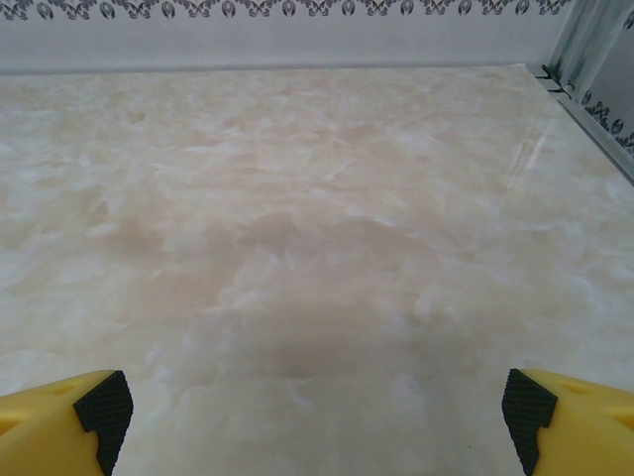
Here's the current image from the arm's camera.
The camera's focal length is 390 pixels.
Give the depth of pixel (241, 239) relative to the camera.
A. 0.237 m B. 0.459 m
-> A
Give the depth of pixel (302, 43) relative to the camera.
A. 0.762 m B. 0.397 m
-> B
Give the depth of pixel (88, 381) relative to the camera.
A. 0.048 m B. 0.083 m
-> B
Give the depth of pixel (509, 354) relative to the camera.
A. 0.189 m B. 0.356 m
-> A
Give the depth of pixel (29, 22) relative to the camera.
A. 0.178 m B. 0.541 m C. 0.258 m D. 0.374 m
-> D
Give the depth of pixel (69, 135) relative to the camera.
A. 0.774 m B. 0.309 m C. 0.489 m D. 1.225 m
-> B
